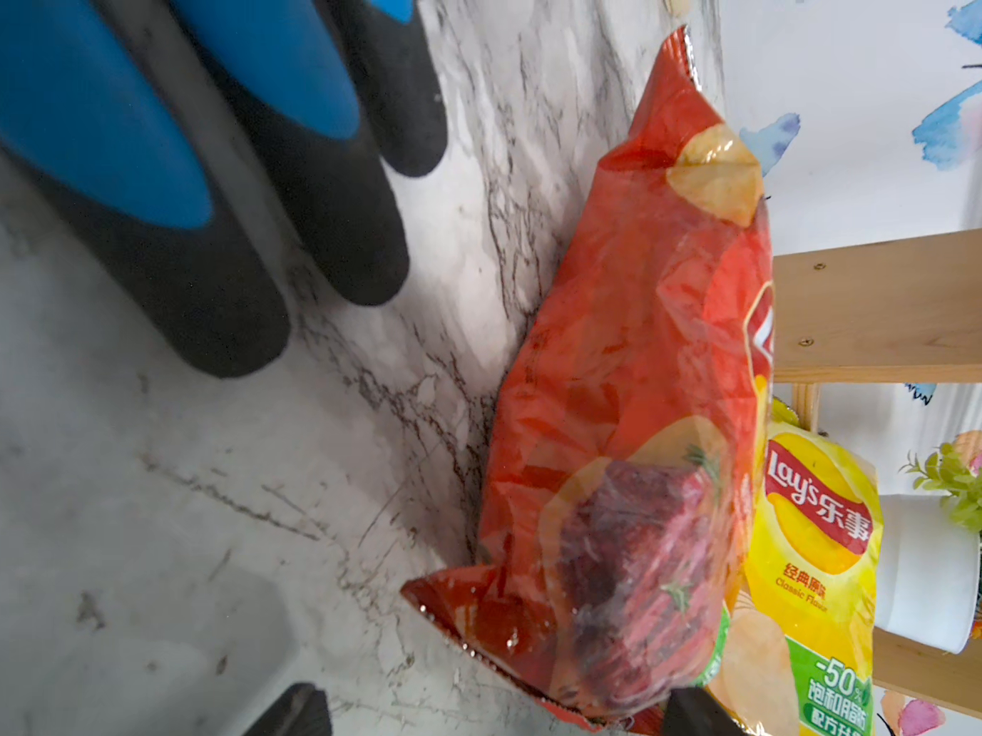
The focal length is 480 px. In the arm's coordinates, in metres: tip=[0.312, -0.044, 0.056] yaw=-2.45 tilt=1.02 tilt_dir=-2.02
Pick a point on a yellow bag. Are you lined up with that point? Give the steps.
Yellow bag: pixel (795, 685)
Where the gripper would land, going straight down: (352, 643)
Gap right in the picture ≈ 0.178 m
Gap up in the picture ≈ -0.072 m
Picture right, in the arm's axes = (cos(yaw), sin(yaw)) = (cos(-2.45), sin(-2.45)) = (-0.770, -0.638)
Picture up, in the arm's axes = (-sin(yaw), cos(yaw)) = (0.638, -0.770)
Move = gap right * picture right + gap up * picture up = 0.178 * (-0.770, -0.638) + (-0.072) * (0.638, -0.770) = (-0.183, -0.058) m
Target = tip + move = (0.312, -0.044) + (-0.183, -0.058) = (0.129, -0.102) m
Distance to move = sqrt((-0.183)^2 + (-0.058)^2) = 0.192 m
Lined up (within 0.02 m)? 0.192 >= 0.02, so no
